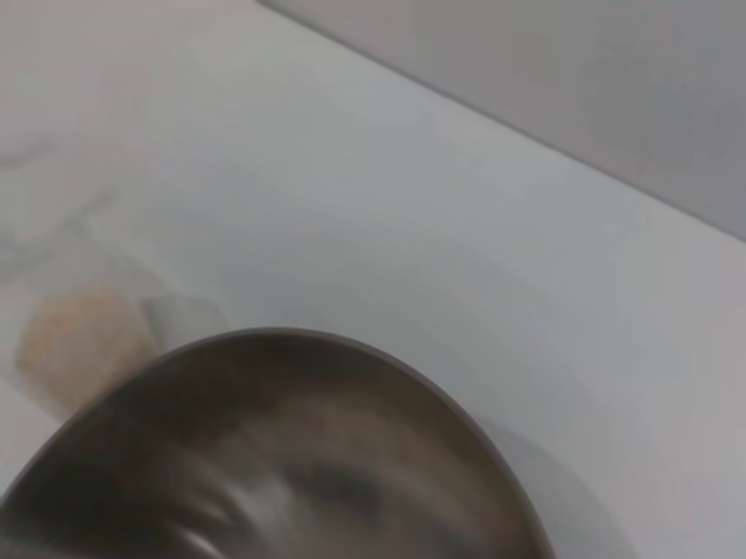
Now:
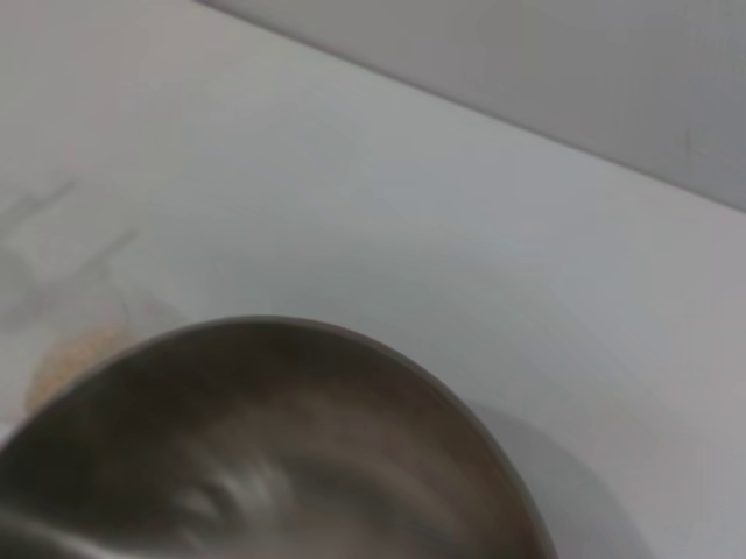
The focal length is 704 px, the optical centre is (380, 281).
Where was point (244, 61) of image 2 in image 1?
[227, 31]
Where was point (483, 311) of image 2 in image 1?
[445, 287]
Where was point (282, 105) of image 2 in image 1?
[263, 78]
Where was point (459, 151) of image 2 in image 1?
[431, 136]
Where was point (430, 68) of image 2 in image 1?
[408, 53]
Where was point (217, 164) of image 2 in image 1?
[198, 132]
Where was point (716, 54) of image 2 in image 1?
[670, 64]
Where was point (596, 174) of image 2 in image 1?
[555, 165]
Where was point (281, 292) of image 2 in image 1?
[257, 259]
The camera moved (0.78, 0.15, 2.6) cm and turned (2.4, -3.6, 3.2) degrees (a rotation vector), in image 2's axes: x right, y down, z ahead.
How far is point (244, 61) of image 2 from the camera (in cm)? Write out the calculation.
Same point in image 1: (227, 31)
Lens distortion: small
Without the rotation = (227, 31) rotated by (-2.4, 3.6, -3.2) degrees = (262, 74)
Disparity in x = 262 - 244 = 18 px
Pixels from centre = 262 - 380 = -118 px
Depth = (focal length · move right - pixels from centre · move ahead) / disparity = (704 · 0.78 - (-118) · 2.6) / 18 = (549.12 - (-306.8)) / 18 = 855.92 / 18 = 47.6 cm
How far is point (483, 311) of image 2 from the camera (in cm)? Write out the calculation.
Same point in image 1: (445, 287)
Lens distortion: small
Without the rotation = (445, 287) rotated by (-2.4, 3.6, -3.2) degrees = (491, 312)
Disparity in x = 491 - 483 = 8 px, too small to triangulate
Depth ≈ 34.6 cm
